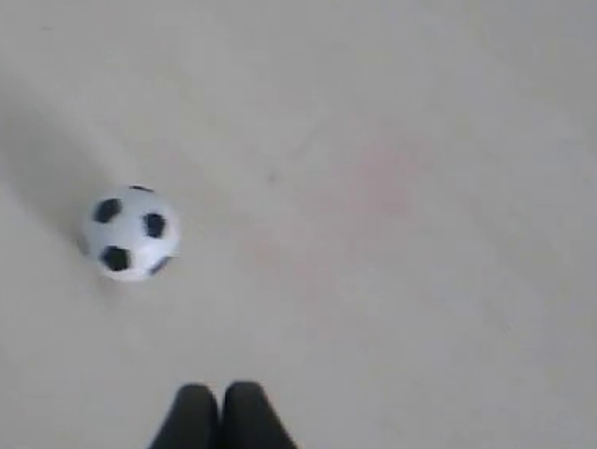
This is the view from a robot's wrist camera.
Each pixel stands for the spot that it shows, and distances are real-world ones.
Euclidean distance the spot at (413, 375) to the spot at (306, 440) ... 53 millimeters
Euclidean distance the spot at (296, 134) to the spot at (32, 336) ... 142 millimeters
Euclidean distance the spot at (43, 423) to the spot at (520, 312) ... 201 millimeters
